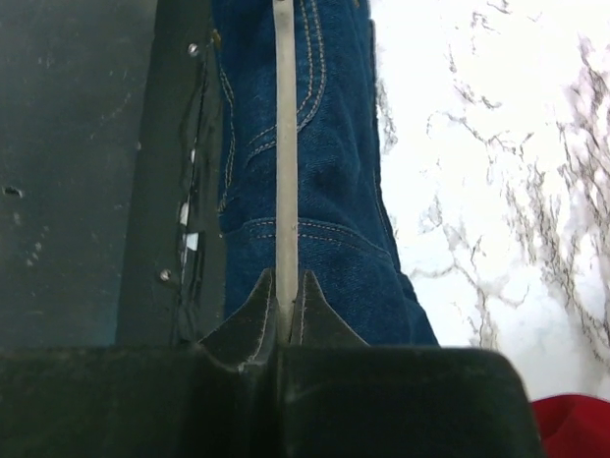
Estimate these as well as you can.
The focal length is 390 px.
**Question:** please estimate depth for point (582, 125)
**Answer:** 36.0 cm

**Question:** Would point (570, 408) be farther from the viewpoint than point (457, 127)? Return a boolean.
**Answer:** False

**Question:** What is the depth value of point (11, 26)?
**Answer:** 44.1 cm

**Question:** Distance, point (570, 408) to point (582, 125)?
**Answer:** 26.1 cm

